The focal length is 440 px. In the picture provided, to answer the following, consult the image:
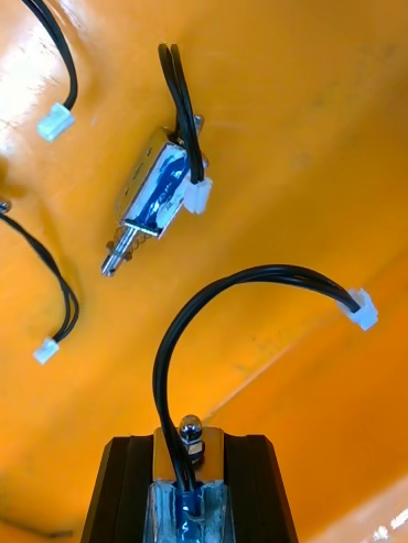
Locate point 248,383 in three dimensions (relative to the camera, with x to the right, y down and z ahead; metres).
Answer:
(0.019, 0.049, 0.192)

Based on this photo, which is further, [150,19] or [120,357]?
[120,357]

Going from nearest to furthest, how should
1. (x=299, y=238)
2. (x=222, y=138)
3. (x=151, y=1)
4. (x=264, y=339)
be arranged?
(x=151, y=1) < (x=222, y=138) < (x=299, y=238) < (x=264, y=339)

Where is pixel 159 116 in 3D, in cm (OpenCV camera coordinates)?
(-1.4, -4.8, 13.0)

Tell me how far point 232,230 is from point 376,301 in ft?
0.209

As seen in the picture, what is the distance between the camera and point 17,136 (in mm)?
127

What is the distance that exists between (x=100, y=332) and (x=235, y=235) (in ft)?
0.211

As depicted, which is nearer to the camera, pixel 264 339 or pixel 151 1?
pixel 151 1

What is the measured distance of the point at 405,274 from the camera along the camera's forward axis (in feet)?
0.543

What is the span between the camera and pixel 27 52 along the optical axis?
0.381ft

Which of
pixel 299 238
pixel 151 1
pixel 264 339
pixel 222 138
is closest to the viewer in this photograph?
pixel 151 1

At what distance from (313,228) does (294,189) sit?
0.018m

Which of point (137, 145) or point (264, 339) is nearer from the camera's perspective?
point (137, 145)

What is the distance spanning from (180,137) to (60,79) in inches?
1.52

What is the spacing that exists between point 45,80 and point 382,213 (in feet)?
0.400

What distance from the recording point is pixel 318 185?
0.491ft

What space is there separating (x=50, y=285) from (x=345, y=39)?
0.127 m

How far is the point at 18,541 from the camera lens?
21.6 cm

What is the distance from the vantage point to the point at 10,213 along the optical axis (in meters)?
0.139

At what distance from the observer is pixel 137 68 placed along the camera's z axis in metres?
0.123

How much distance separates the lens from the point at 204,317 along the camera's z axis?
17.2cm

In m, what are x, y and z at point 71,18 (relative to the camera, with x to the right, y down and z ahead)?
(-0.037, -0.070, 0.113)

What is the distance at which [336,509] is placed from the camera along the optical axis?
138 mm
